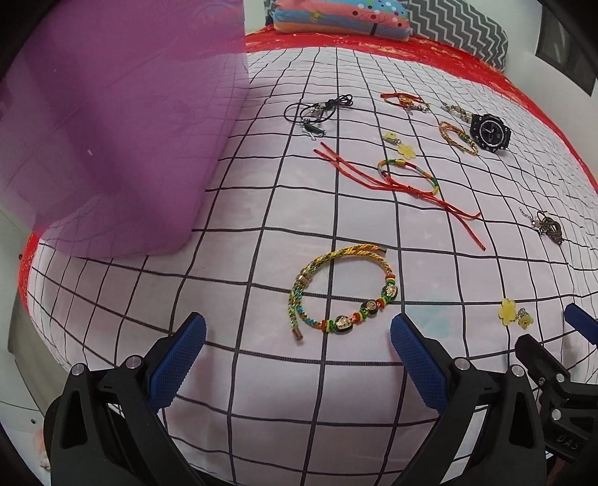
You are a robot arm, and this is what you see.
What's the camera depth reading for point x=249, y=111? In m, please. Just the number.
0.241
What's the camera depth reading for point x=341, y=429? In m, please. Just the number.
0.094
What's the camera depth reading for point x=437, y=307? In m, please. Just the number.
0.124
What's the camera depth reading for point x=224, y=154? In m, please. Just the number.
0.196
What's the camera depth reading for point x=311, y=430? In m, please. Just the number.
0.095
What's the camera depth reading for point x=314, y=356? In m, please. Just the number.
0.114
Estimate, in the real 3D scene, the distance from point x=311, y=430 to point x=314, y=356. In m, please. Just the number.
0.044
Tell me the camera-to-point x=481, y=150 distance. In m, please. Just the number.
0.210
